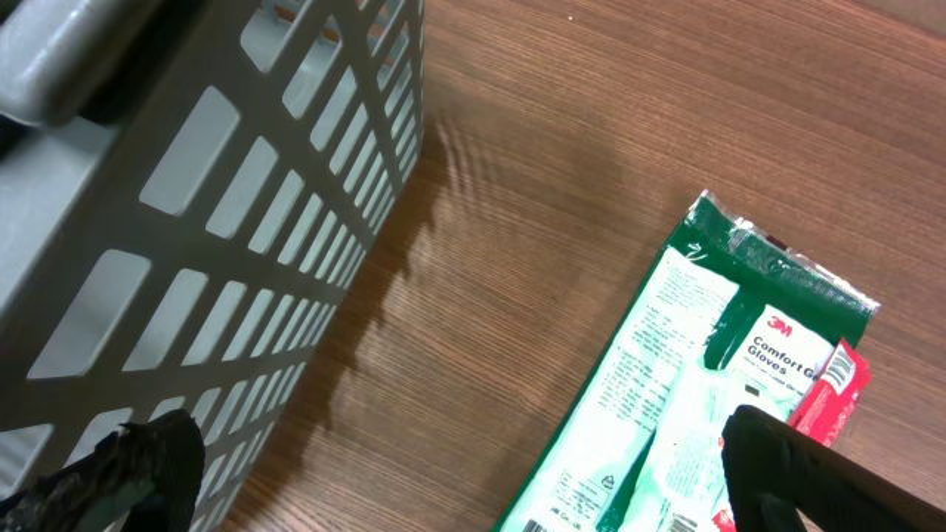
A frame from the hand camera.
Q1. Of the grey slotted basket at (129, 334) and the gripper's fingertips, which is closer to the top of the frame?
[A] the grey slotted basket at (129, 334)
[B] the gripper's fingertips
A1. A

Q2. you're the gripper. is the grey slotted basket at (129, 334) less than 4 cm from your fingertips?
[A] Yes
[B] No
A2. B

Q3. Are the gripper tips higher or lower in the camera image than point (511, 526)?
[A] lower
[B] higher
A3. B

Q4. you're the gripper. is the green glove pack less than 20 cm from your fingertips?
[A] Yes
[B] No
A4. B

